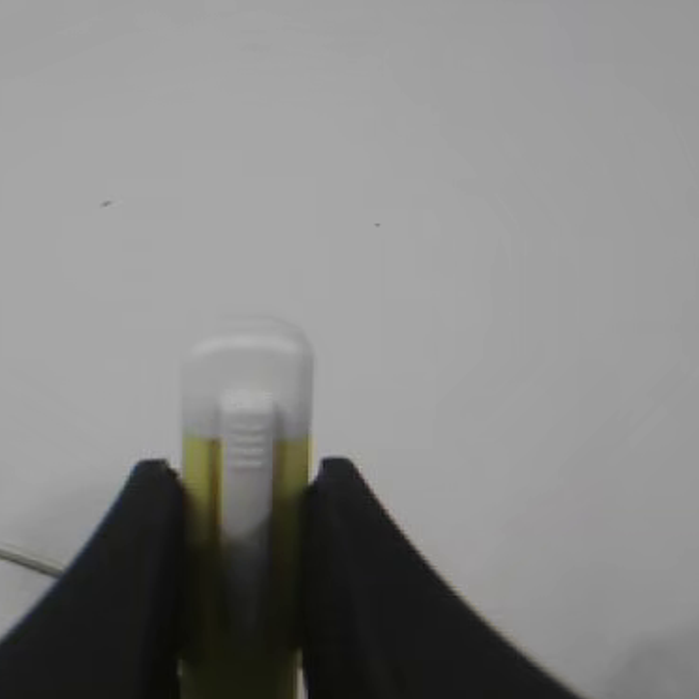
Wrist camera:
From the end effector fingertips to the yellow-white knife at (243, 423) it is 1.5 centimeters.
